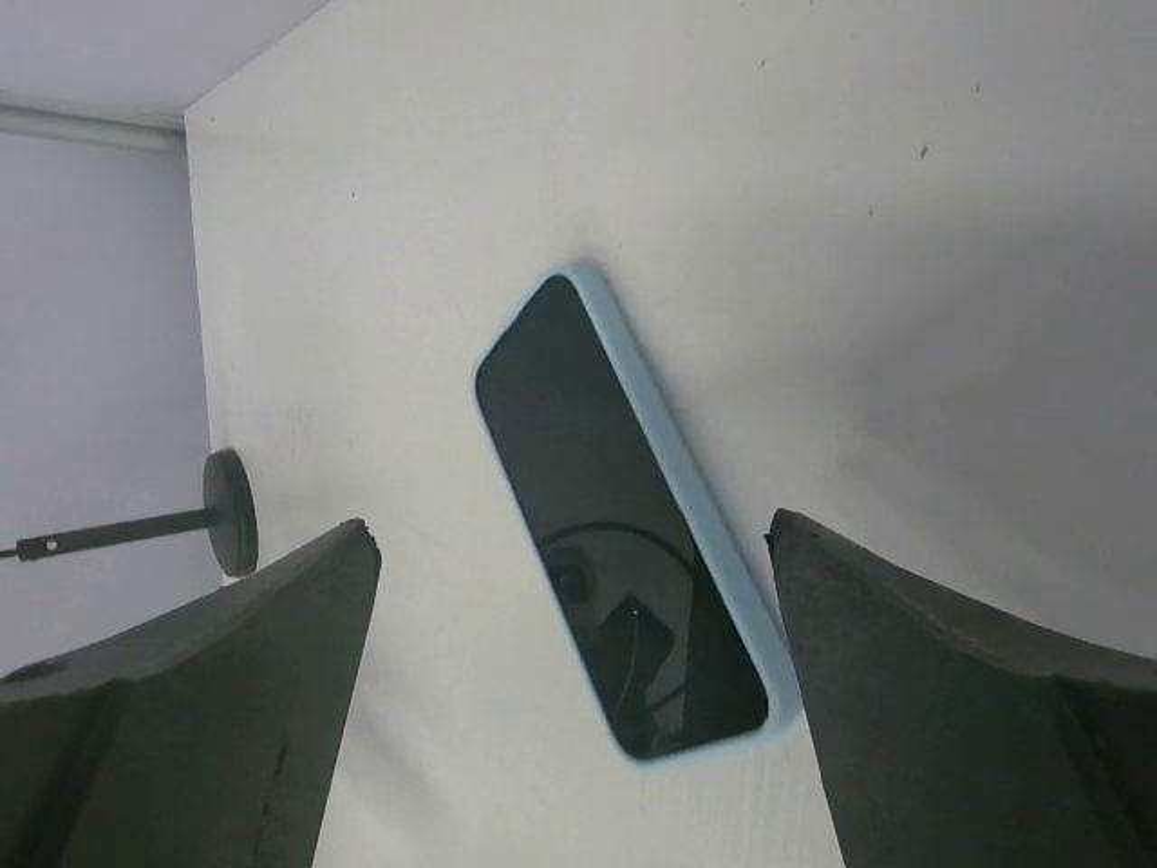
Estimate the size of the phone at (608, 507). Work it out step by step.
Real span ~ 14.7 cm
Edges: (514, 316), (725, 743)
Span in the image = sqrt((725 - 514)**2 + (743 - 316)**2) = 476 px
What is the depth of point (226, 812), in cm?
8.5
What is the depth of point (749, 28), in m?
0.169
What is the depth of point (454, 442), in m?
0.306
